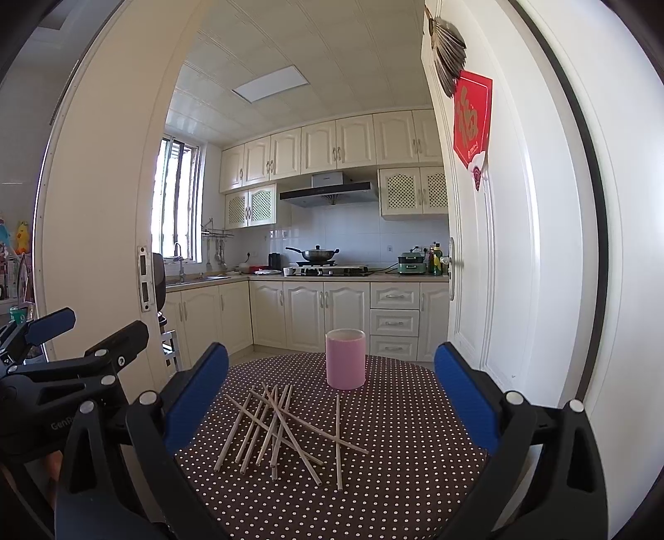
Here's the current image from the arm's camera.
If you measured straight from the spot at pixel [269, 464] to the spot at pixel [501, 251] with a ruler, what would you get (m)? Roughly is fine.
0.61 metres
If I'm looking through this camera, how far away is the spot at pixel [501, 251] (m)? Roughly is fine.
0.50 metres
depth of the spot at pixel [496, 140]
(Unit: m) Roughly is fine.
0.44 metres
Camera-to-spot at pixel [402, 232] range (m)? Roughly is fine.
2.36 metres
